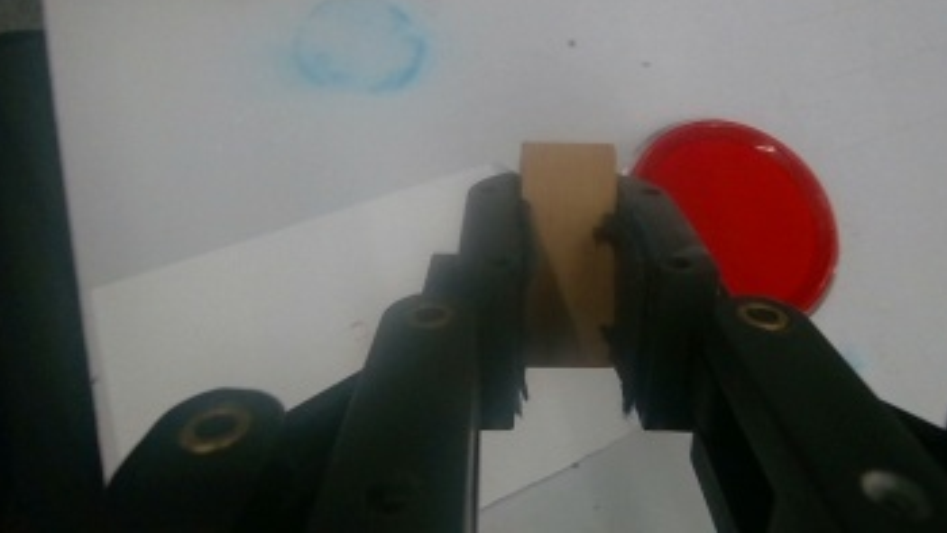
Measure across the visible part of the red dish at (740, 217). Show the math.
Real size ~ 7.5 cm
Edges: (685, 123), (825, 299)
Size in pixels = sqrt((825 - 685)**2 + (299 - 123)**2) = 225 px
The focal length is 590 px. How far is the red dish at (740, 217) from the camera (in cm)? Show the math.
Depth = focal length * real size / size in pixels = 590 * 7.5 / 225 = 19.7 cm
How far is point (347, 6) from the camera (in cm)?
22.9
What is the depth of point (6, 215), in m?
0.188
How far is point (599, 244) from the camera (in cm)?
9.4
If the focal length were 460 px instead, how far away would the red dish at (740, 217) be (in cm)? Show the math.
Depth = focal length * real size / size in pixels = 460 * 7.5 / 225 = 15.3 cm
